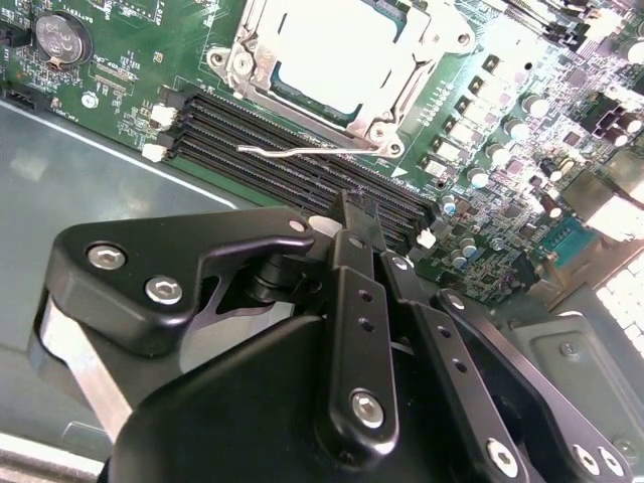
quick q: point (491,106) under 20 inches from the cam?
yes
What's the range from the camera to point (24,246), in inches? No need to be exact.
6 inches
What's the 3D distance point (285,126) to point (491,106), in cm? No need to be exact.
10 centimeters
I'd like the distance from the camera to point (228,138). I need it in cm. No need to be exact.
20 centimeters
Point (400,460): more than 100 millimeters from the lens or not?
no
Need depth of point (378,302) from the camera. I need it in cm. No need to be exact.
10 centimeters
